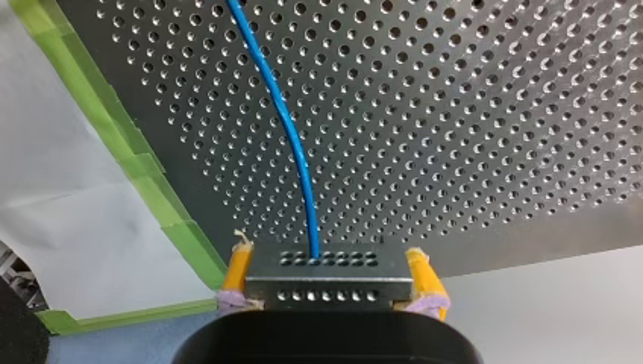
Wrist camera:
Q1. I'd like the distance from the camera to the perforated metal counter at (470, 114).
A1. 14.8in

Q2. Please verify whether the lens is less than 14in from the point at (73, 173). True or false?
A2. false

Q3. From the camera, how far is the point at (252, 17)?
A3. 13.6in

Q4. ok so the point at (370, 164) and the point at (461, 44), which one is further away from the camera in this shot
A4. the point at (370, 164)

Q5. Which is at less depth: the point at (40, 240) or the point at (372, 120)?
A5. the point at (372, 120)

